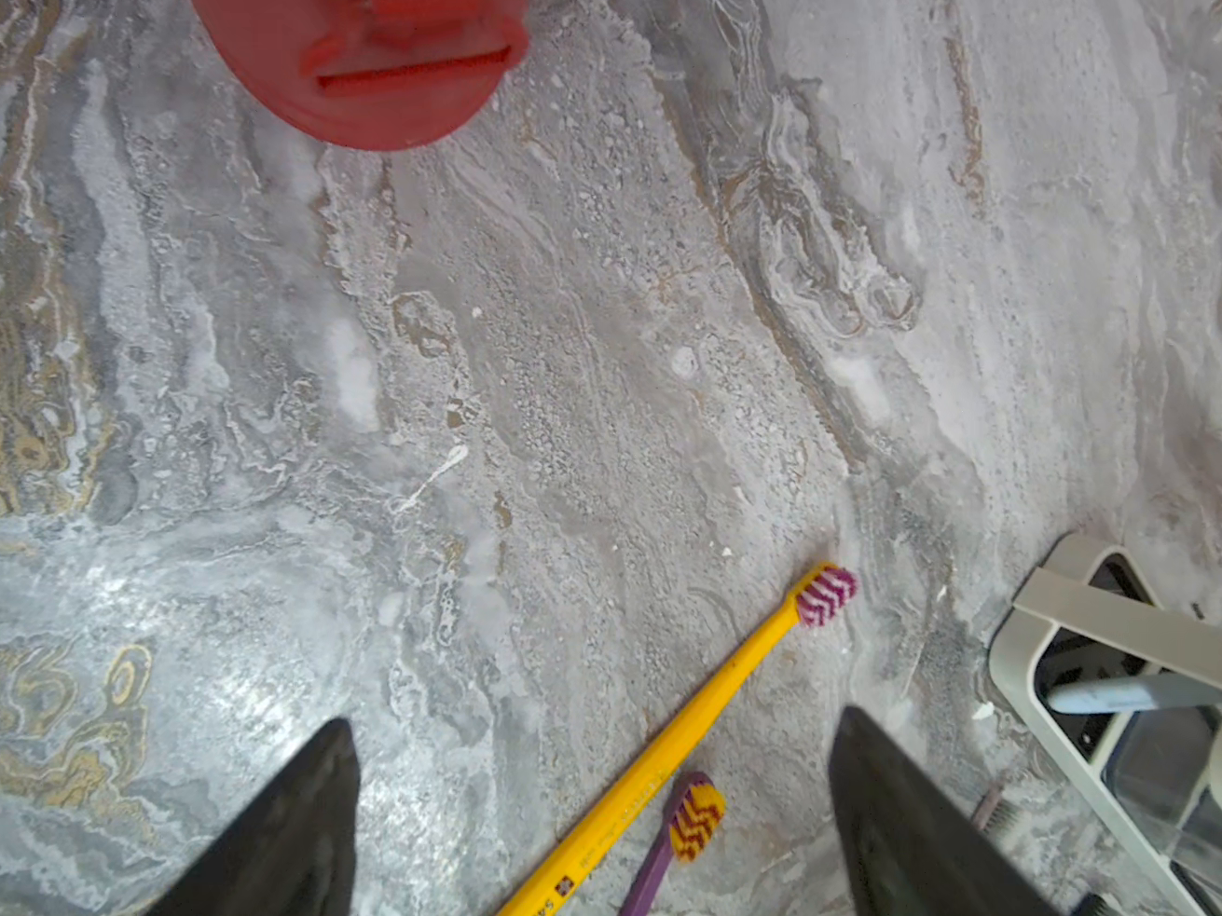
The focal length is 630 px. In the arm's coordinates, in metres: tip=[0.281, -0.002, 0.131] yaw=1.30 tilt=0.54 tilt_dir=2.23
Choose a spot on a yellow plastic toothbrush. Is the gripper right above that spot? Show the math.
Yellow plastic toothbrush: at (825, 589)
Spot straight below the gripper: (473, 532)
Offset right in the picture ~ 0.129 m
Offset up in the picture ~ -0.028 m
Picture right, in the arm's axes = (cos(yaw), sin(yaw)) = (cos(1.30), sin(1.30)) = (0.267, 0.964)
Picture up, in the arm's axes = (-sin(yaw), cos(yaw)) = (-0.964, 0.267)
Move = offset right * picture right + offset up * picture up = 0.129 * (0.267, 0.964) + (-0.028) * (-0.964, 0.267) = (0.061, 0.117) m
Target = tip + move = (0.281, -0.002) + (0.061, 0.117) = (0.342, 0.115) m
Length of the move = sqrt(0.061**2 + 0.117**2) = 0.132 m
Lined up (within 0.02 m)? 0.132 >= 0.02, so no
